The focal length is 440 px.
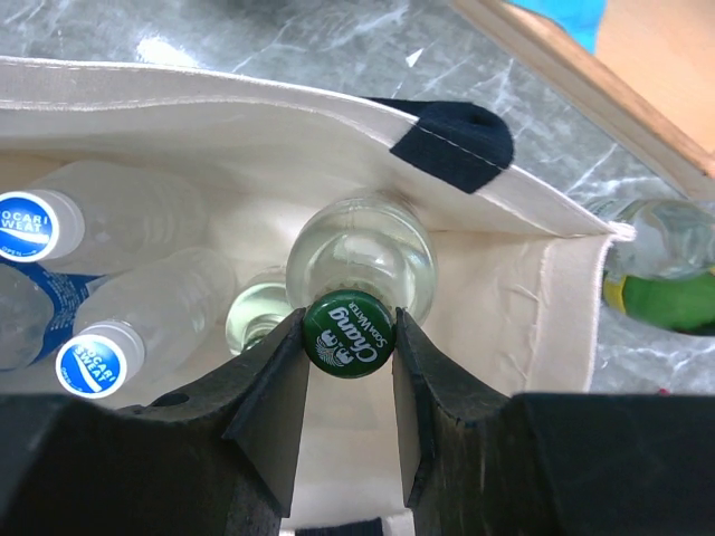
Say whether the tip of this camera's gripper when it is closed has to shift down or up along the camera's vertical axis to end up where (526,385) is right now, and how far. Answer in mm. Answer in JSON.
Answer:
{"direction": "down", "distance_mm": 36}

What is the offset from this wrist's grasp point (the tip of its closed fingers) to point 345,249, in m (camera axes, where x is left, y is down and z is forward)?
(0.002, -0.024, 0.016)

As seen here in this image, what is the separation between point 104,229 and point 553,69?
0.37 metres

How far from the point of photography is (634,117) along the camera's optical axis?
0.38m

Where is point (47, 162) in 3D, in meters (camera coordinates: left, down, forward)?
(0.168, -0.054, 0.229)

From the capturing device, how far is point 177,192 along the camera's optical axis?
31.2 cm

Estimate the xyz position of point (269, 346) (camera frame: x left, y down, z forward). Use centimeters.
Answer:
(2.4, 2.0, 10.8)

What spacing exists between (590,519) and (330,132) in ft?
0.54

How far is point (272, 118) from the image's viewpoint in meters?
0.17

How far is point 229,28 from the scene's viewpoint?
1.211 feet

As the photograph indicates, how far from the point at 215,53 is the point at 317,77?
8.8cm

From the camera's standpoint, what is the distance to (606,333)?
18.07 inches

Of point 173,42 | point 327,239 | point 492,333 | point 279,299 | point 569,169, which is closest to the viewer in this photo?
point 327,239

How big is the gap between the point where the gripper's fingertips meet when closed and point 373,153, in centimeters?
7.3

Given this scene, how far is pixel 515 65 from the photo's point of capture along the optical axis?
0.41 m

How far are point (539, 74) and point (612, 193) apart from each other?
14.1 cm

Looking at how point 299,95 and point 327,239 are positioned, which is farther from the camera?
point 327,239

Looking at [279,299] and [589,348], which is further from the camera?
[279,299]

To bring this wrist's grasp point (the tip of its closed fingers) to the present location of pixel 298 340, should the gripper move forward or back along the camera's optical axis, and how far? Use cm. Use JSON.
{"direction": "back", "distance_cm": 2.4}

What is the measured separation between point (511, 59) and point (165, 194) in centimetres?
32.5

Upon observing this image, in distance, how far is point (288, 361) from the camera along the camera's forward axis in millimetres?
102

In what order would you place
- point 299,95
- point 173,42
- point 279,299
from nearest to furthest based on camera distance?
point 299,95 → point 279,299 → point 173,42

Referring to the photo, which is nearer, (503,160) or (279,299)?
(503,160)

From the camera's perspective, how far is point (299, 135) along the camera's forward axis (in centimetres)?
19.1

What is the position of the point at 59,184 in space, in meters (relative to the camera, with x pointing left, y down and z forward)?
(0.148, -0.039, 0.210)

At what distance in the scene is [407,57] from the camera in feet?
1.29

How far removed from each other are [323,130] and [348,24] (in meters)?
0.26
